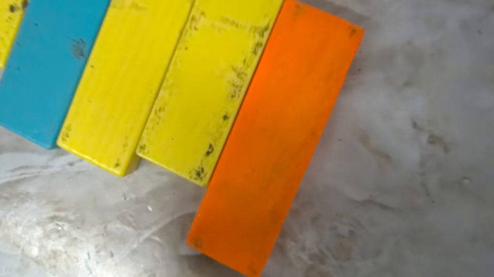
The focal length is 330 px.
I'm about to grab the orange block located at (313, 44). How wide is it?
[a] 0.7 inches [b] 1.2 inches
[b]
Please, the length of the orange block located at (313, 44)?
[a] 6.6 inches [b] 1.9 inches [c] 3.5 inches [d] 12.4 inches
[c]
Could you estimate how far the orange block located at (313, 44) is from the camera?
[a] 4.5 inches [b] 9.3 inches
[a]
